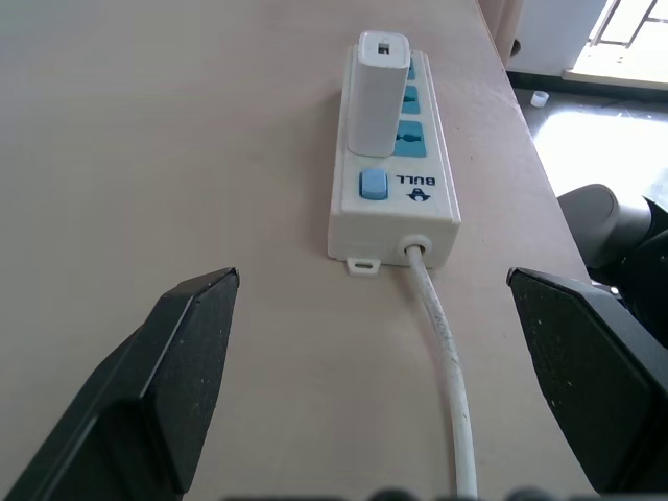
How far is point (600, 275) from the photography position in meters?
0.407

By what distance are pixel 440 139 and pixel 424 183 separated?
3.8cm

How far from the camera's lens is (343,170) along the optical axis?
0.626 ft

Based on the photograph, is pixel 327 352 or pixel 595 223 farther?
pixel 595 223

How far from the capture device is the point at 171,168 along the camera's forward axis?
23.2cm

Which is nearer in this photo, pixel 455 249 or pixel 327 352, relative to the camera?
pixel 327 352

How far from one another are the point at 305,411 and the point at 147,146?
181 mm

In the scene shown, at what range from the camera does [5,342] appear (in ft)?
0.531

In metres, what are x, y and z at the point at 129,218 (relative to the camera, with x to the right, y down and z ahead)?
(-0.103, -0.017, 0.207)

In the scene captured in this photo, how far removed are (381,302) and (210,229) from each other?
0.301 ft

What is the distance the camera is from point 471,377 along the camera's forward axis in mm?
161

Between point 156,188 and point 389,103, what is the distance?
0.131m

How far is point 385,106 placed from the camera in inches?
7.08

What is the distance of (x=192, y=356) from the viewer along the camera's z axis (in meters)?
0.073

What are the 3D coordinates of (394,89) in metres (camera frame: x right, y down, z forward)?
(0.025, -0.069, 0.174)

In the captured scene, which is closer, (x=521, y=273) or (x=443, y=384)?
(x=521, y=273)

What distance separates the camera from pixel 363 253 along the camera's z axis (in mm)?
191
